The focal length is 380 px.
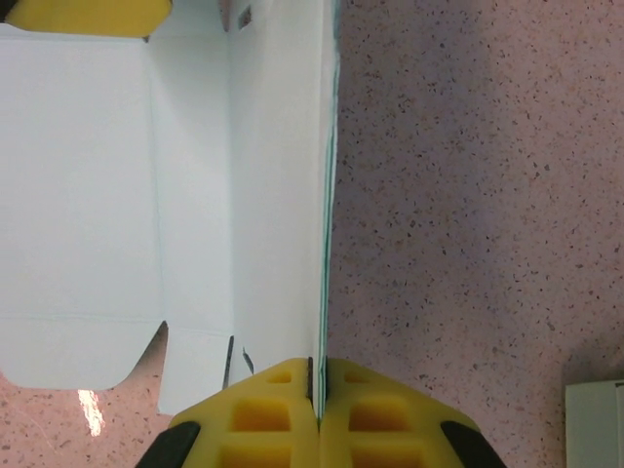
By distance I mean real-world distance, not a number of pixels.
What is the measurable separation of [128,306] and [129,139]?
3.60 inches

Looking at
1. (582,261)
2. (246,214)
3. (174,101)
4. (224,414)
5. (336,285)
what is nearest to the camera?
(224,414)

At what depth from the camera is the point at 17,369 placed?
206 mm

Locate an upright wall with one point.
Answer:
(283, 195)

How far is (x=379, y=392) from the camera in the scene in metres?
0.072

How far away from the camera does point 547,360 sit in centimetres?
25.7

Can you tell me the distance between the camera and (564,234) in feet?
0.858

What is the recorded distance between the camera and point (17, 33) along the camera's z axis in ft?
0.658

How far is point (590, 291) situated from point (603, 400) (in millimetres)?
71

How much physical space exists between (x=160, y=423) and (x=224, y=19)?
229 mm

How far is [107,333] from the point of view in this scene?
0.211 meters

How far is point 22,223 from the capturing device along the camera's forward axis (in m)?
0.206

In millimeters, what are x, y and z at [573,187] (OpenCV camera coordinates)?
(182, -35, 264)

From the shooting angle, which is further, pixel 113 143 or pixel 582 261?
pixel 582 261

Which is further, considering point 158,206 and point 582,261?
point 582,261

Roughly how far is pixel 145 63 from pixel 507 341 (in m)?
0.277

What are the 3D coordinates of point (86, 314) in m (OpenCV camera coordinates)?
(-0.126, 0.042, 0.210)

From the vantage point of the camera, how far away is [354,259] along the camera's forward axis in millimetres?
240
